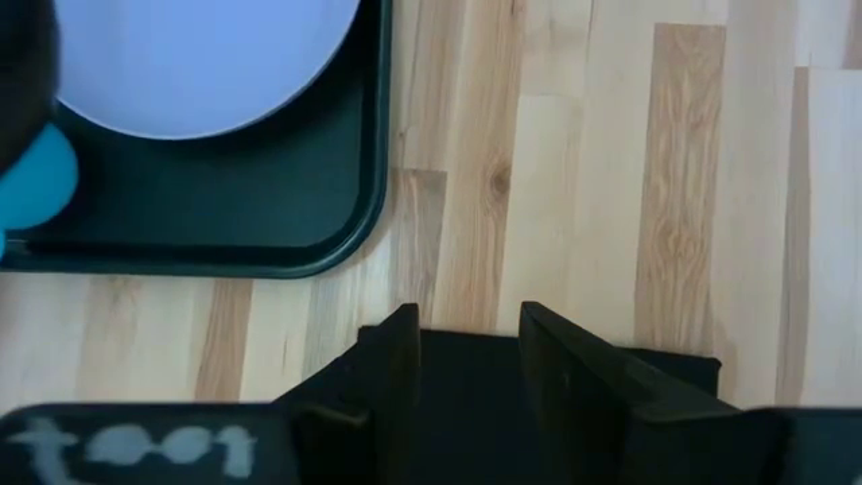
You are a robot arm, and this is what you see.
**Question:** If x were measured rightward from the left edge, which of the tray seen at (252, 202) and the image centre would have the higher x, the object or the centre?
A) the object
B) the centre
**Answer:** B

**Question:** After spinning the image a full circle, would the light blue cup seen at (41, 181) lie right or left of centre?
A) right
B) left
**Answer:** B

**Question:** Would the test x > width / 2 evaluate to true for the tray seen at (252, 202)?
A) no
B) yes
**Answer:** A

